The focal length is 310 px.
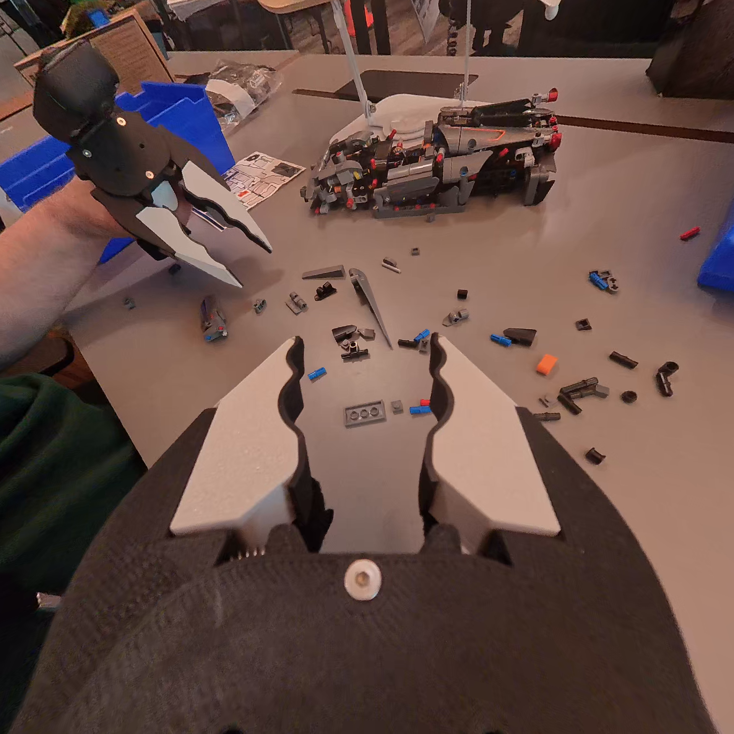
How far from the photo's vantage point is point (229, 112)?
0.59 metres

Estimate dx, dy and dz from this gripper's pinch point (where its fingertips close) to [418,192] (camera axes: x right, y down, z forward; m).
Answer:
(0.055, -0.173, 0.178)

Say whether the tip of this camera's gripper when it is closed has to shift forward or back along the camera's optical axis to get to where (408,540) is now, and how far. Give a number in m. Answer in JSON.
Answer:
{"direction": "forward", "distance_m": 0.038}

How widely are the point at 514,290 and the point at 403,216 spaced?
16.2 cm

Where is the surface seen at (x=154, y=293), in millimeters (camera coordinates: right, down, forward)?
(-266, -93, 386)

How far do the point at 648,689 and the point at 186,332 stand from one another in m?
0.39

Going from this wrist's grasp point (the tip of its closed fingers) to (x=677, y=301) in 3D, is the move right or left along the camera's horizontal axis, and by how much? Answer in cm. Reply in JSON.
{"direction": "right", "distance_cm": 23.2}

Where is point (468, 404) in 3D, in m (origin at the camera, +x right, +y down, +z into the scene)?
(0.030, 0.011, 0.092)

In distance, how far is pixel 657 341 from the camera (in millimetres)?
219

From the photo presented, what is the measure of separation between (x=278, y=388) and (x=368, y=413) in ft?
0.48

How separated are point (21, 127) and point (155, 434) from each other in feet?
4.97

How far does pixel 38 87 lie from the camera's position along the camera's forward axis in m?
0.19

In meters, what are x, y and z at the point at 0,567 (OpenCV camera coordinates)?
(-0.214, 0.117, 0.180)

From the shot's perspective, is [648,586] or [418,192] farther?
[418,192]

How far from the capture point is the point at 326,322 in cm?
29.8

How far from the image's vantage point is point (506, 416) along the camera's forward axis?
0.09 metres

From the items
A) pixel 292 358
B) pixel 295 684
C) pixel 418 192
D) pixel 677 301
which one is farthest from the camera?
pixel 418 192

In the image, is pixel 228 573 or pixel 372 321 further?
pixel 372 321

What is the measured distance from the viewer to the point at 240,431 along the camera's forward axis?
0.08 meters

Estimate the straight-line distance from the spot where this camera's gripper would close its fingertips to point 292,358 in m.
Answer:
0.05

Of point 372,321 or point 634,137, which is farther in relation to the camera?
point 634,137

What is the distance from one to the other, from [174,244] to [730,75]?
1.939ft

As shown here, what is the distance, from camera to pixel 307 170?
46.2 centimetres

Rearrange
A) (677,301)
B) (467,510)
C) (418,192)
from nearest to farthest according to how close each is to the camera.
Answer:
(467,510)
(677,301)
(418,192)

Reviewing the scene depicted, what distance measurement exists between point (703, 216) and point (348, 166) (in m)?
0.33

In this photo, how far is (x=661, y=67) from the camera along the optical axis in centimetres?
36.0

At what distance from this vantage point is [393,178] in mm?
326
